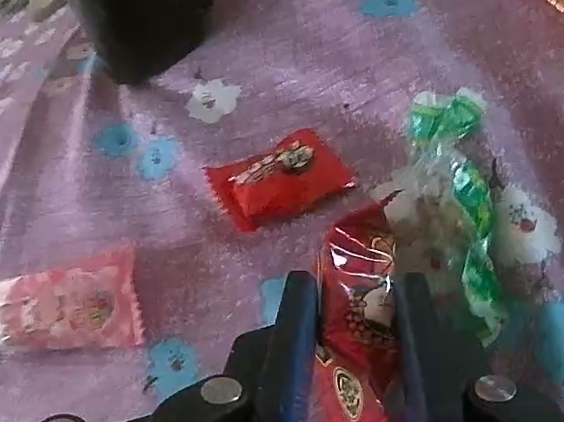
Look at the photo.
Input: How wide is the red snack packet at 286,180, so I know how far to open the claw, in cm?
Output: 2.2cm
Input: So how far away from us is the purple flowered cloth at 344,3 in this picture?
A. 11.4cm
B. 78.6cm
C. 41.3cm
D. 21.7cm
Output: D
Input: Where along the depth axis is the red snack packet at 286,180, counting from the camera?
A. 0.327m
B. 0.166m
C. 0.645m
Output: B
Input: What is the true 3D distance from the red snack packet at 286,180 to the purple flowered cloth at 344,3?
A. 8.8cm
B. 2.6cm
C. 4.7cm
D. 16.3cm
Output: A
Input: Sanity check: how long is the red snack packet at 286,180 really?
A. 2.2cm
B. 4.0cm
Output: B
